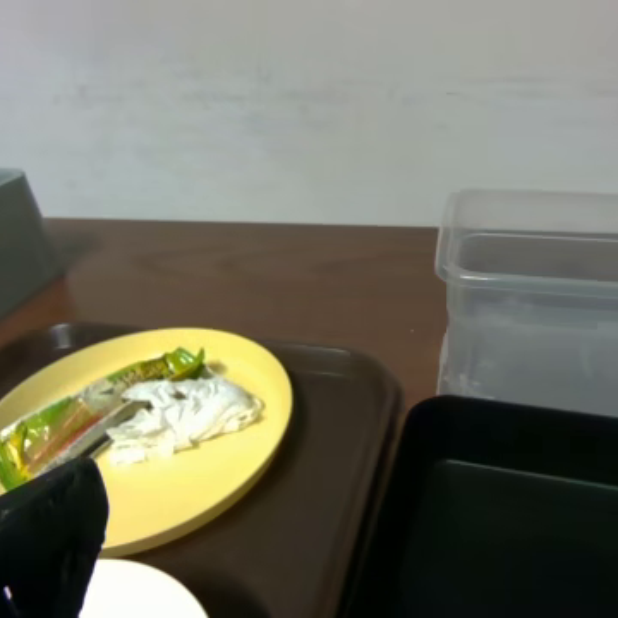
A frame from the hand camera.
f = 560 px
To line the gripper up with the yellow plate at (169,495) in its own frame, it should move 11.0 centimeters left and 14.5 centimeters down.
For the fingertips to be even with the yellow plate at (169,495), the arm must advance 15.6 centimeters.
